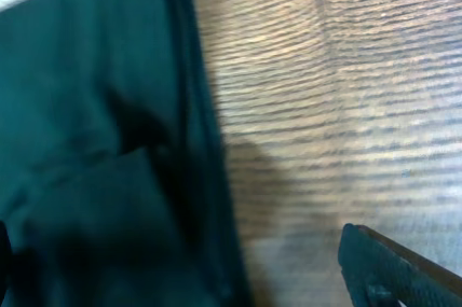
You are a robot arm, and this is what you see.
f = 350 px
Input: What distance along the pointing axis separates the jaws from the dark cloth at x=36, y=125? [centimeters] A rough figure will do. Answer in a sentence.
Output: In the pointing direction, the distance still to close between the jaws and the dark cloth at x=36, y=125 is 5 centimeters.
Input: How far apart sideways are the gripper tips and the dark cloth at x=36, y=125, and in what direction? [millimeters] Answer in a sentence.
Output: Lining my fingers up with the dark cloth at x=36, y=125 takes a sideways move of 58 millimeters left.
